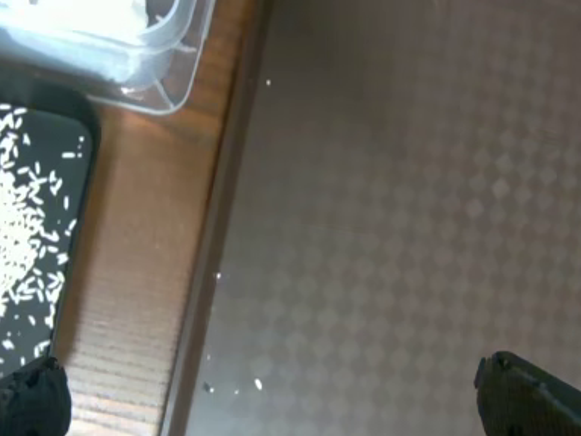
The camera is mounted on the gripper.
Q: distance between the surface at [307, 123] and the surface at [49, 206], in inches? 6.4 inches.
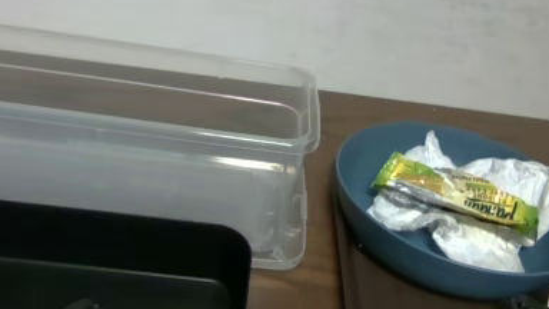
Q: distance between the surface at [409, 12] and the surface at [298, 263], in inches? 14.6 inches.
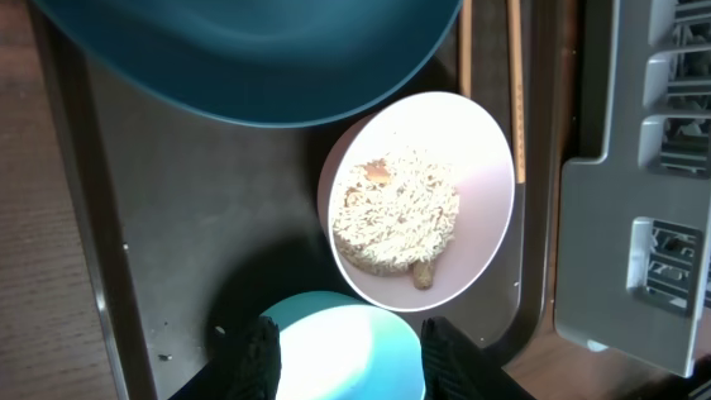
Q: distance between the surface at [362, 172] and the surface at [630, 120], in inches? 7.6 inches.
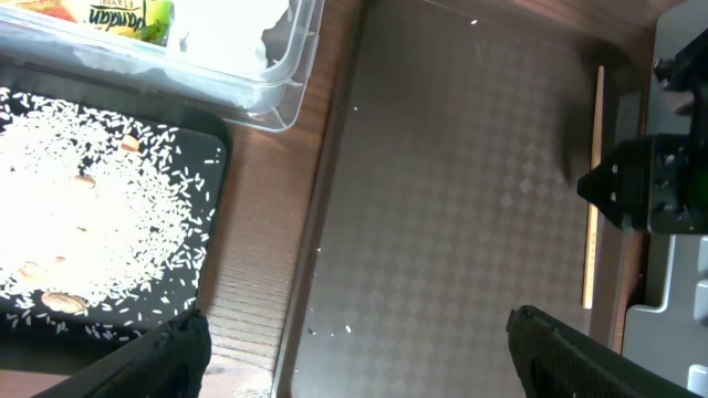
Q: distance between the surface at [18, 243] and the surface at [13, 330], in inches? 2.4 inches.
